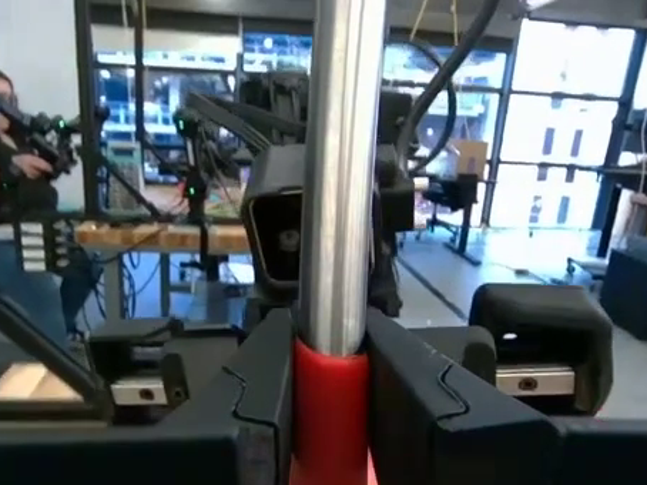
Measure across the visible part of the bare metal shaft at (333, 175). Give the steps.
True span ≈ 1.2 cm
Edges: (307, 174), (372, 178)
Span in the image = √((372 - 307)² + (178 - 174)²) = 65 px
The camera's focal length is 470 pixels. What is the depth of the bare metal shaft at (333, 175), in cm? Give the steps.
Distance from the camera = focal length · true span / span in the image = 470 · 1.2 / 65 = 8.7 cm
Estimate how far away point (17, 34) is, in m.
2.107
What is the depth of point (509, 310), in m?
0.162
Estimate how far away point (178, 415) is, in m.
0.063
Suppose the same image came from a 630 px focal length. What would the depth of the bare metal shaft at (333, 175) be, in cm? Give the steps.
Distance from the camera = focal length · true span / span in the image = 630 · 1.2 / 65 = 11.6 cm
